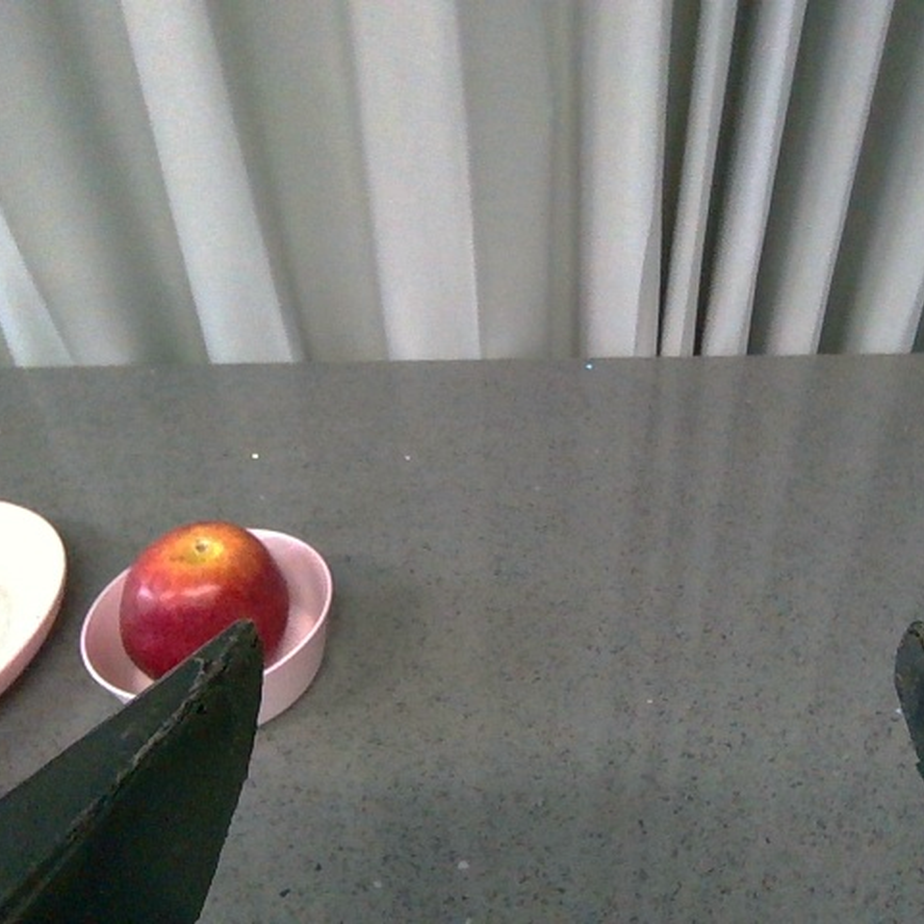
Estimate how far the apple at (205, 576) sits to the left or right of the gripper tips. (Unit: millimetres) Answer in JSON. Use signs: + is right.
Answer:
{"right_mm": -154}
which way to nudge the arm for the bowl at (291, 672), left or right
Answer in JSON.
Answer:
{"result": "left"}
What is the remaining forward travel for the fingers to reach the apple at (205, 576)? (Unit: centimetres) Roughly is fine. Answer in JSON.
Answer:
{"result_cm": 21}
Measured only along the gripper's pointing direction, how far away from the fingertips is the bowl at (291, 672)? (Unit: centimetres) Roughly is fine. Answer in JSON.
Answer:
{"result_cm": 20}
